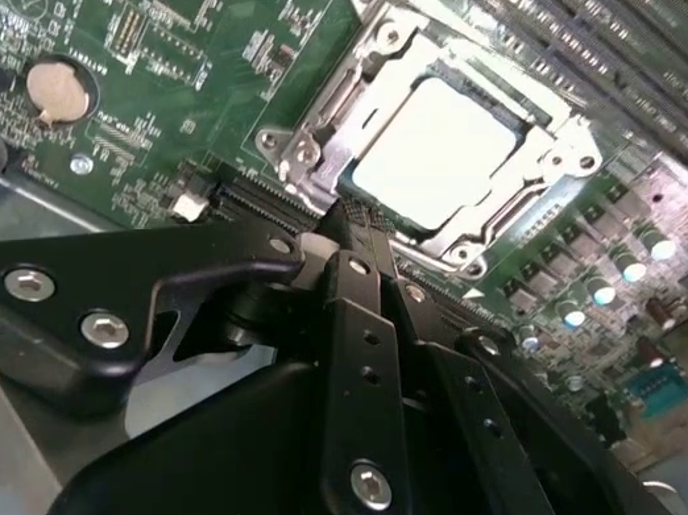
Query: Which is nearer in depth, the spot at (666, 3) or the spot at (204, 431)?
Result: spot at (204, 431)
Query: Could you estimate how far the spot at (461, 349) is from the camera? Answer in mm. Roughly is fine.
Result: 116
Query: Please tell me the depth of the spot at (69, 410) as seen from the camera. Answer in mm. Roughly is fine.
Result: 66
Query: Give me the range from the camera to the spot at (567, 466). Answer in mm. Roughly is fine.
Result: 95
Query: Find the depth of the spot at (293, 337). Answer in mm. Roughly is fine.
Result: 111
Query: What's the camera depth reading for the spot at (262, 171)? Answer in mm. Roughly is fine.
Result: 185
